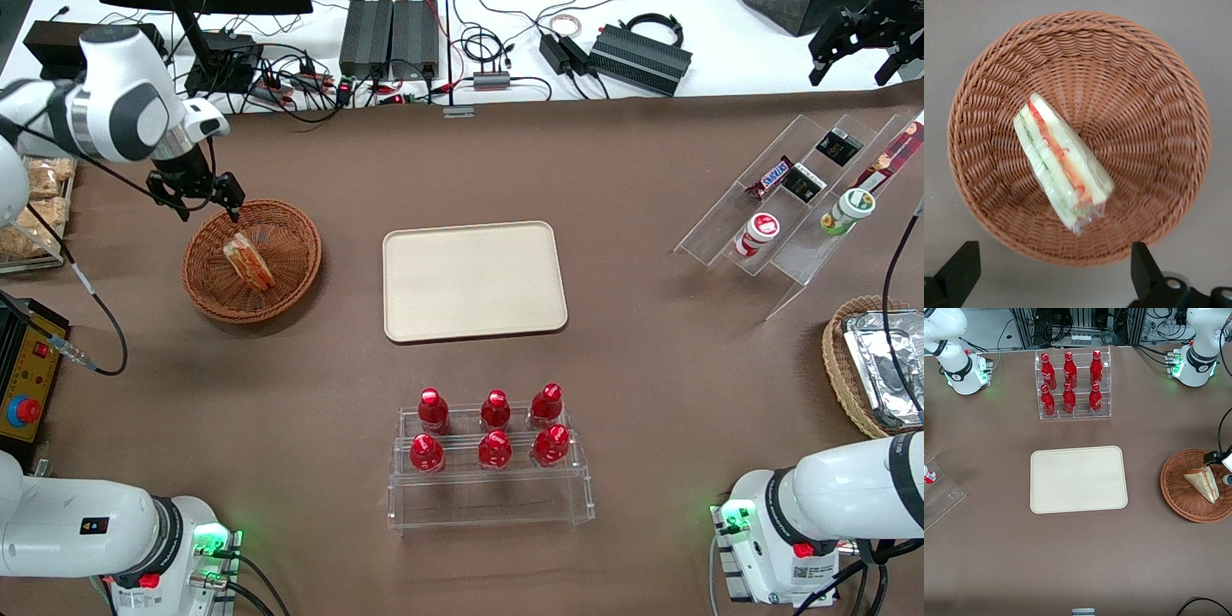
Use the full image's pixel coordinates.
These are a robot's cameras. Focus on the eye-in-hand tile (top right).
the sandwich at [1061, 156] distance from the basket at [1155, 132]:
0.14 m.
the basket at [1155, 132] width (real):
0.29 m.
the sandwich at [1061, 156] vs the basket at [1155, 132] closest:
The sandwich.
